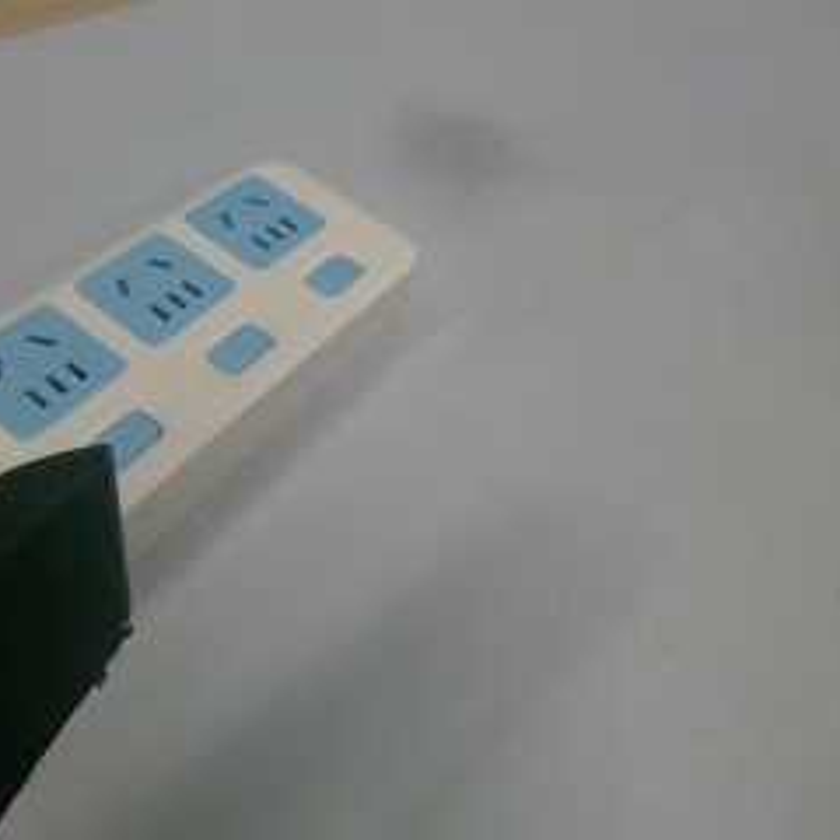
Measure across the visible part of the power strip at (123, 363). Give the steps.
Physical span ≈ 7.5 cm
Opposite edges: (70, 276), (203, 494)
Span in the image = √((203 - 70)² + (494 - 276)²) = 255 px
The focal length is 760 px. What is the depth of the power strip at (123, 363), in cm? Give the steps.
Depth = focal length · physical span / span in the image = 760 · 7.5 / 255 = 22.4 cm
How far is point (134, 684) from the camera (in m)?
0.19
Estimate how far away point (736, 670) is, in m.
0.22
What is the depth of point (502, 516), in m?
0.24
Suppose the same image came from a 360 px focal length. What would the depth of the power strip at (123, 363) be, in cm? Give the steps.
Depth = focal length · physical span / span in the image = 360 · 7.5 / 255 = 10.6 cm
